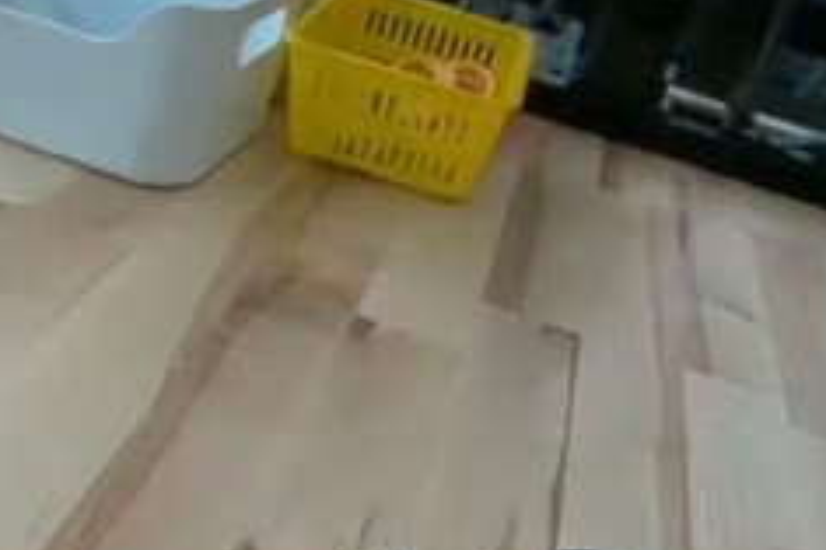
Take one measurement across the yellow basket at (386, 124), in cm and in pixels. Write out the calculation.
Real size ~ 10.3 cm
Edges: (292, 55), (506, 121)
Size in the image = sqrt((506 - 292)**2 + (121 - 55)**2) = 224 px
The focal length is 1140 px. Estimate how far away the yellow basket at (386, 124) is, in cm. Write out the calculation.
Depth = focal length * real size / size in the image = 1140 * 10.3 / 224 = 52.4 cm
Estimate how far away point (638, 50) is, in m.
0.678
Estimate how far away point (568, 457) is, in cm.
39.0
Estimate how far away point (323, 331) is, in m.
0.419
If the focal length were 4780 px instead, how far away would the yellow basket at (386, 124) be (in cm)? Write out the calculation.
Depth = focal length * real size / size in the image = 4780 * 10.3 / 224 = 219.8 cm
